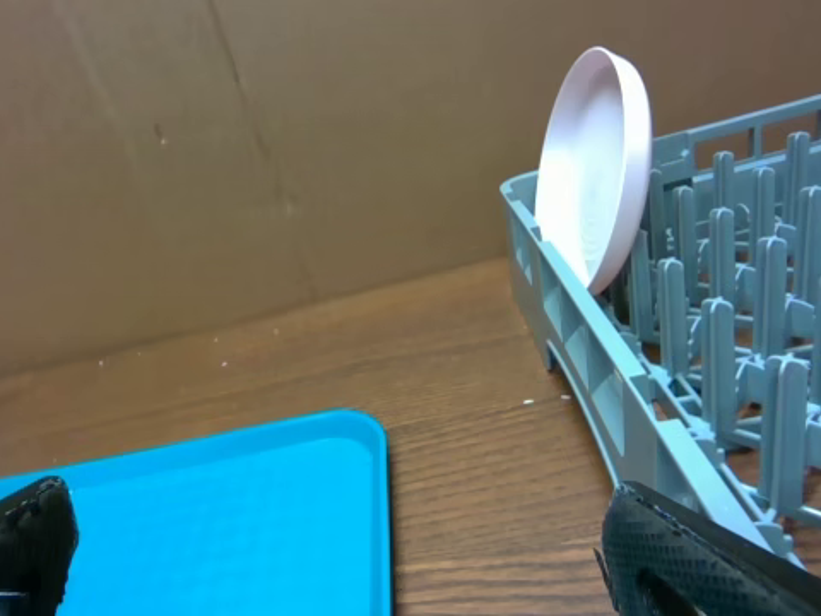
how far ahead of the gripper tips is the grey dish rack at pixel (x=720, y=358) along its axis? 16.7 cm.
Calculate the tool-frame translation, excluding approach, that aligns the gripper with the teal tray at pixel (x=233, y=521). 7.1 cm left and 21.4 cm down.
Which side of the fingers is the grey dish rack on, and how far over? 18.9 cm right.
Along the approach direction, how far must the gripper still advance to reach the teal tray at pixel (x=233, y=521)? 20.5 cm.
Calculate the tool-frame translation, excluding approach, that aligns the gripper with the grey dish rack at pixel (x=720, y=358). 18.9 cm right and 6.6 cm down.
